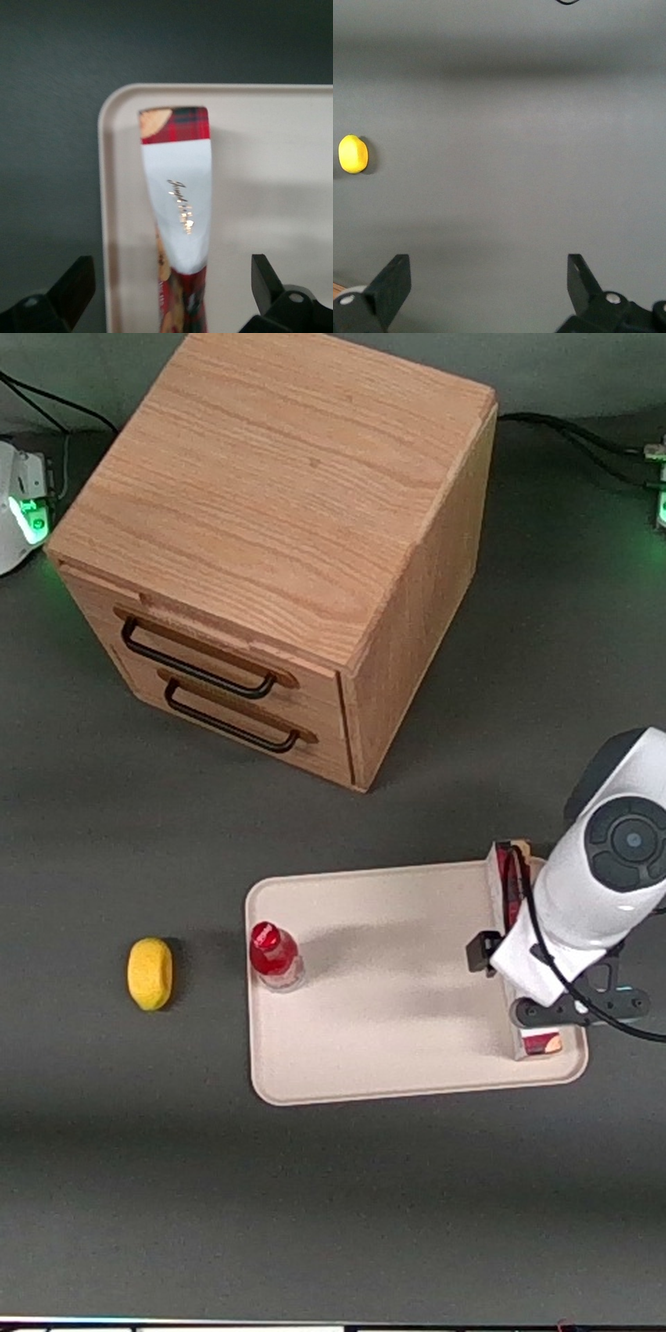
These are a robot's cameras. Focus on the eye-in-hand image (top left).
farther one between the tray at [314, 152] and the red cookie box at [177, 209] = tray
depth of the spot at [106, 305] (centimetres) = 24.9
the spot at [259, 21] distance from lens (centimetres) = 22.3
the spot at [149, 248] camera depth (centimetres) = 24.2
